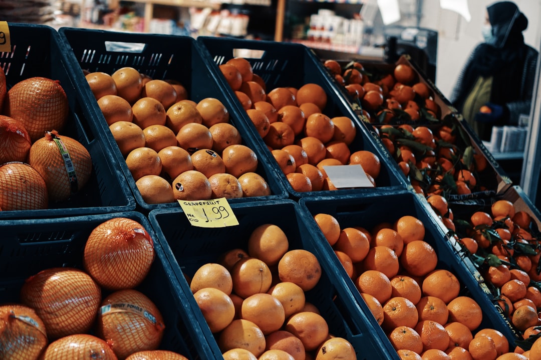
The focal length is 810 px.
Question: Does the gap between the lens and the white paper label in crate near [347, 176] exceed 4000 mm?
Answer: no

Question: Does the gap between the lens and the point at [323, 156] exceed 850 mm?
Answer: yes

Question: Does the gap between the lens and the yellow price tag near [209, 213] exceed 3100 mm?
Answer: no

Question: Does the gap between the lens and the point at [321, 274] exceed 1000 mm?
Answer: yes

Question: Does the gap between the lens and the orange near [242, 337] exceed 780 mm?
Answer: yes

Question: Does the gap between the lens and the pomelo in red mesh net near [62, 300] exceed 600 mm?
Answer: yes

